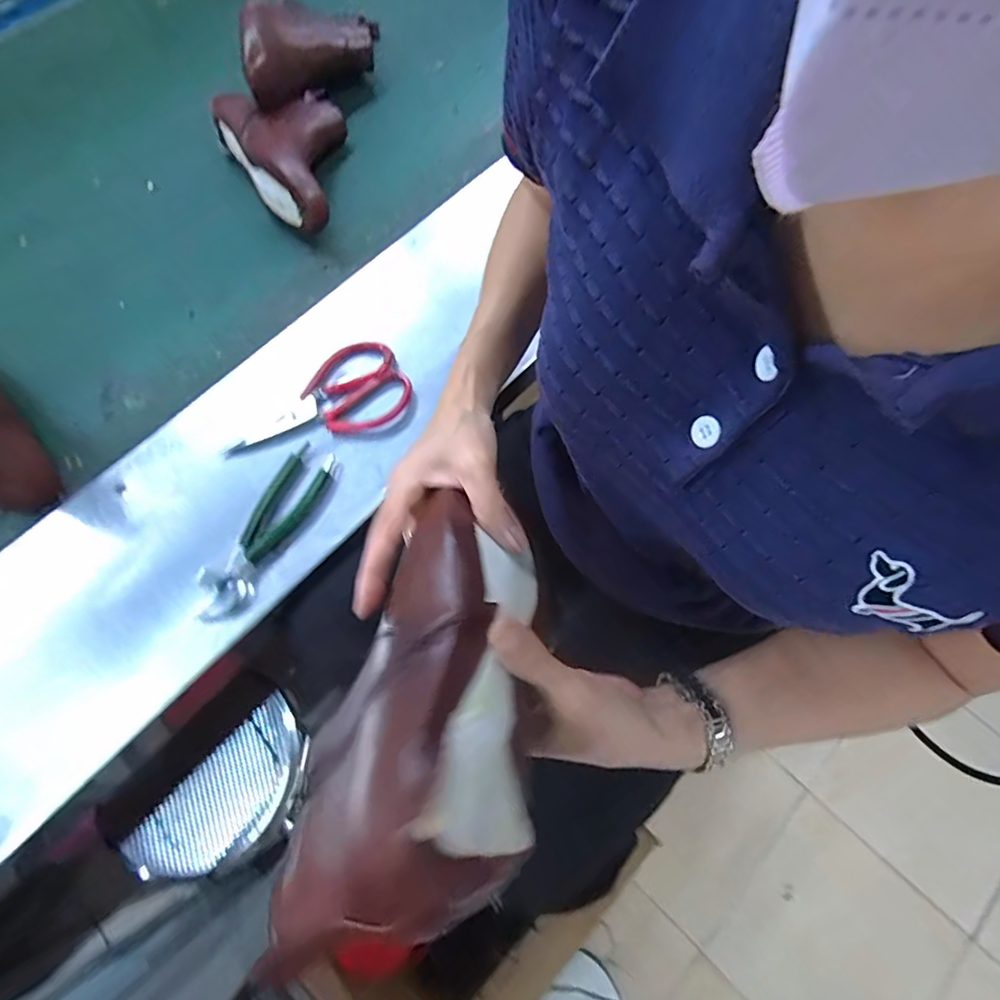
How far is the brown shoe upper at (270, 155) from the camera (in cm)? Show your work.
Edges: (308, 92), (307, 236)
Real size across the view ≈ 18.6 cm
Size in the image = √((308 - 307)² + (236 - 92)²) = 144 px
Focal length ≈ 510 px
Depth = focal length × real size / size in the image = 510 × 18.6 / 144 = 65.9 cm
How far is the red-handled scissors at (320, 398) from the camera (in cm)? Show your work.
Edges: (226, 447), (403, 416)
Real size across the view ≈ 19.3 cm
Size in the image = √((403 - 226)² + (447 - 416)²) = 180 px
Depth = focal length × real size / size in the image = 510 × 19.3 / 180 = 54.7 cm
